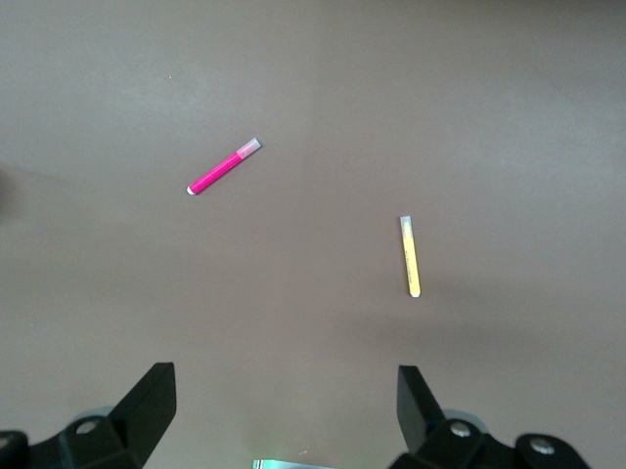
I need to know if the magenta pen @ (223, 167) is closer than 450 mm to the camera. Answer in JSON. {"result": false}
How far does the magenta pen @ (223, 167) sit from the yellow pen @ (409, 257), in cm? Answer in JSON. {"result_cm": 32.3}
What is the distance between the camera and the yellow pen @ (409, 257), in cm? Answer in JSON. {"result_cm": 60.3}
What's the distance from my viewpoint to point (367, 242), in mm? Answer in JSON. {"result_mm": 606}
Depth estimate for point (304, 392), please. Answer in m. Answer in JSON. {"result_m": 0.652}
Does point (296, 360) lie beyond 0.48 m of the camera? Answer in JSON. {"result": true}
